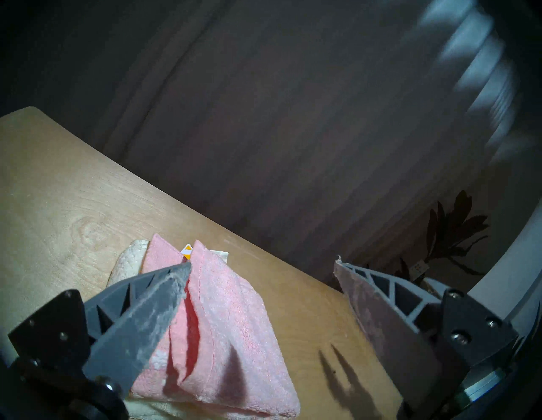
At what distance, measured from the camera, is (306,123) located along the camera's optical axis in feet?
3.013

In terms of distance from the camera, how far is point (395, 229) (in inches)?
52.66

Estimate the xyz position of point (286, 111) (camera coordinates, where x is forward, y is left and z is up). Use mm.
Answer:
(880, -84, 427)

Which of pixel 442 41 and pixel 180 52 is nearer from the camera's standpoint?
pixel 180 52

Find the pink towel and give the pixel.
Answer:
[228,328]

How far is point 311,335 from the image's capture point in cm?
40.8

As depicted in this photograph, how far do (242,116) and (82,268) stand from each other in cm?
82.1

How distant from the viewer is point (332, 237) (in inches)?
50.08

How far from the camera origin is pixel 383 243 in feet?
4.537

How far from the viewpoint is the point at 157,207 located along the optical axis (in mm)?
368

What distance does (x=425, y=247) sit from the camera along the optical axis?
49.88 inches

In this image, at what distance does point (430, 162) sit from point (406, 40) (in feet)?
2.307

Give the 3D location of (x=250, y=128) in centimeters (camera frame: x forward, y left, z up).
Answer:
(89.7, 7.3, 35.4)

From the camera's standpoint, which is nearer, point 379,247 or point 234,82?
point 234,82

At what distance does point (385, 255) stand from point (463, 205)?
630 mm

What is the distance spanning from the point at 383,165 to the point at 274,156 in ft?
2.006

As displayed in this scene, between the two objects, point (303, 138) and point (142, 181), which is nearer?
point (142, 181)

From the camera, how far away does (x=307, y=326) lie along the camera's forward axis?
1.381 feet
